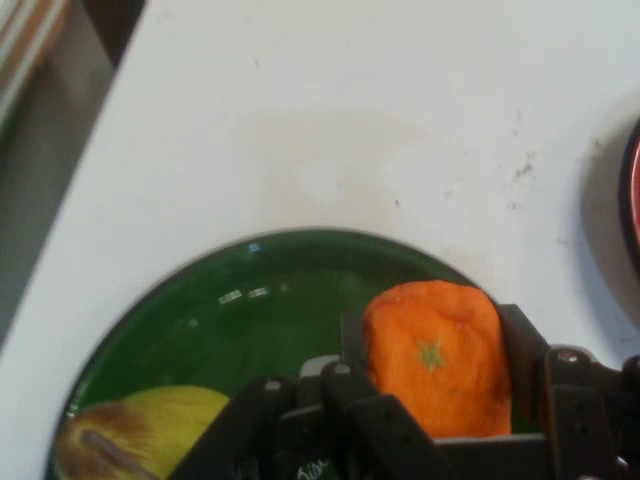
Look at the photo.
The spot at (x=546, y=187) and the spot at (x=467, y=37): which of them is farther from the lens?
Answer:
The spot at (x=467, y=37)
Camera-wise, the spot at (x=71, y=286) or the spot at (x=440, y=422), which is closer?
Answer:
The spot at (x=440, y=422)
Please determine how far apart the spot at (x=467, y=37) and the spot at (x=302, y=35) are.
Answer:
About 11.0 cm
Quick one: depth of the spot at (x=302, y=35)?
Answer:
About 41.2 cm
Tell me the distance from the viewpoint to the spot at (x=256, y=192).
Answer:
About 35.2 cm
